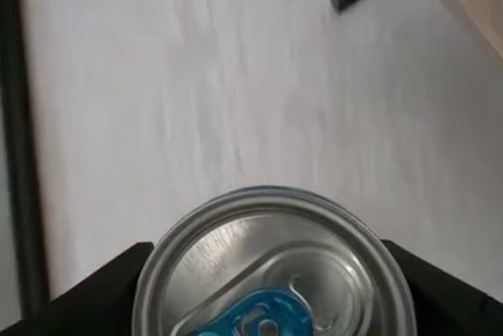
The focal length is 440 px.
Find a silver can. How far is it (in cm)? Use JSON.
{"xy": [274, 317], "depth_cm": 7.9}
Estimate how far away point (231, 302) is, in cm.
8.1
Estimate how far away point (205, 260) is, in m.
0.08
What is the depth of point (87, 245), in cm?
36.7
